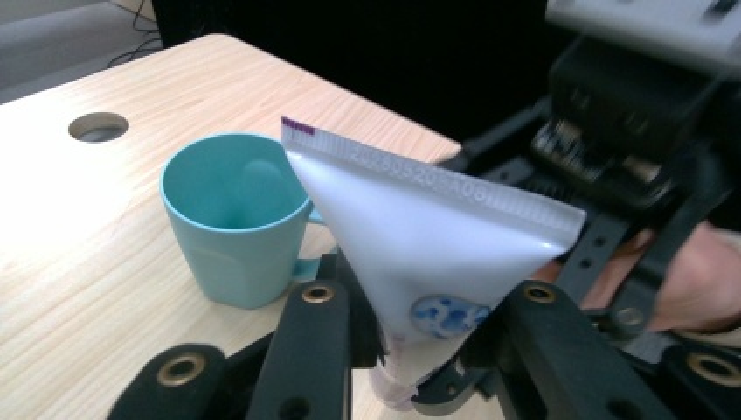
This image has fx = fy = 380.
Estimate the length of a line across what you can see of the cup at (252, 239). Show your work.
Real span ≈ 11.7 cm
Edge pixels: (202, 139), (280, 294)
Apparent span = √((280 - 202)² + (294 - 139)²) = 174 px
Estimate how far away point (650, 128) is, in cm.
11.7
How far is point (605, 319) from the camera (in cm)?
11.5
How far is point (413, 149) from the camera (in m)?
0.440
